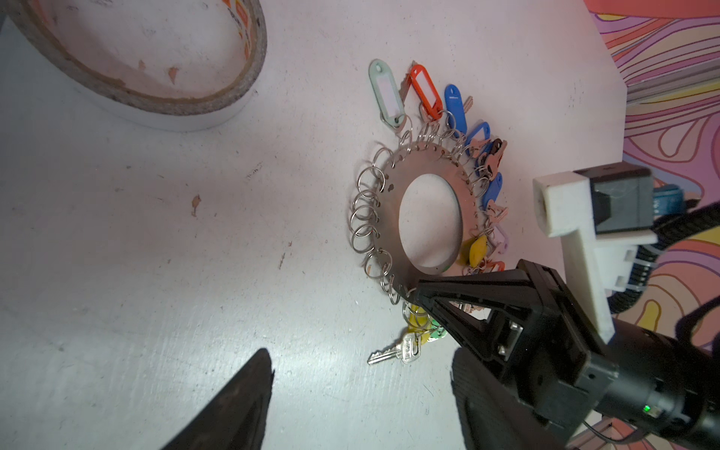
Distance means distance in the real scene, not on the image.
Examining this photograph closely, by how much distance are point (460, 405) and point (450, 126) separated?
22.4 cm

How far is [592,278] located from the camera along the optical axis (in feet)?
0.460

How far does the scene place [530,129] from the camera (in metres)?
0.342

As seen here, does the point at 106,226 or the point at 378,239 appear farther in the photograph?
the point at 378,239

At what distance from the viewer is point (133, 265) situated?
0.403 feet

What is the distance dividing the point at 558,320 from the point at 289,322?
0.167 metres

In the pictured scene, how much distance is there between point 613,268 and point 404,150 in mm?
153

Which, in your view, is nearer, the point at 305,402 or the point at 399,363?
the point at 305,402

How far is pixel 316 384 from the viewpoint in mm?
176

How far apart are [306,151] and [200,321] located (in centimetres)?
11.3

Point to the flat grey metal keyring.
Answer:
[420, 159]

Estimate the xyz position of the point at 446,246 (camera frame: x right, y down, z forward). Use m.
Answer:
(0.083, 0.024, 0.249)

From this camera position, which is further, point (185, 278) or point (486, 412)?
point (185, 278)

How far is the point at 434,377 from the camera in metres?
0.243

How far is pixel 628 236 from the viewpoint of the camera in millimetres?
129

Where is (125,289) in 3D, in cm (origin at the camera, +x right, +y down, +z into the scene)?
(-11.4, 3.1, 12.1)

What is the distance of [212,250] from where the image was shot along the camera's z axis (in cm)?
14.1

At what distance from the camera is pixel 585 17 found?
45.0cm
